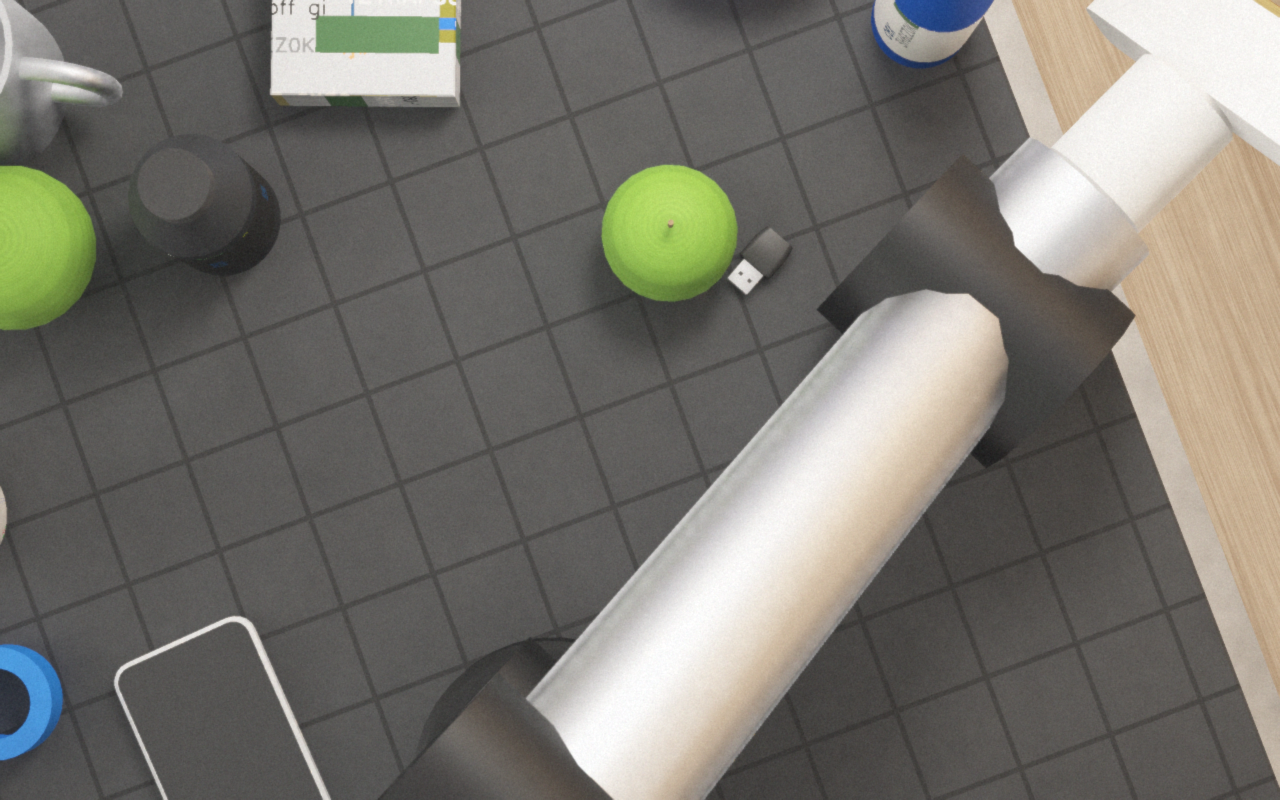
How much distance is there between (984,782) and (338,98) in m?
0.432

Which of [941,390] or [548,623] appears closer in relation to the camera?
[941,390]

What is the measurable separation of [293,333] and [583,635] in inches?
11.14

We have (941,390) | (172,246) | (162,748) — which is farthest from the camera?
(162,748)

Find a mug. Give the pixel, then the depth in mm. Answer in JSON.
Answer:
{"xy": [33, 89], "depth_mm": 966}

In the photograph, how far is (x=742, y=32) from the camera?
1.022 meters

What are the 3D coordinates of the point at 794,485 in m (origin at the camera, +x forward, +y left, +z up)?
(0.831, -0.059, -0.033)

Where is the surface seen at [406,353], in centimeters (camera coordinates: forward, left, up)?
(101.5, 10.9, 2.2)

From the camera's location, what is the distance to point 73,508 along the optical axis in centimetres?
101.1

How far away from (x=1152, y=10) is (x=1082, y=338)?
0.511 ft

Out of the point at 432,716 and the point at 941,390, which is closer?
the point at 941,390

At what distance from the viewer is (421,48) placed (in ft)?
3.259

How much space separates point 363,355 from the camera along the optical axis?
101.5 centimetres

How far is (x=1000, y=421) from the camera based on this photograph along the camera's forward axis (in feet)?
3.019

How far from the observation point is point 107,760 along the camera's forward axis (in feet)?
3.298

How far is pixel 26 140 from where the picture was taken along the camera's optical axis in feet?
3.251

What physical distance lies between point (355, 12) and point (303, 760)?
0.342 m

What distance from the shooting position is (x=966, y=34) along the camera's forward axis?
3.167ft
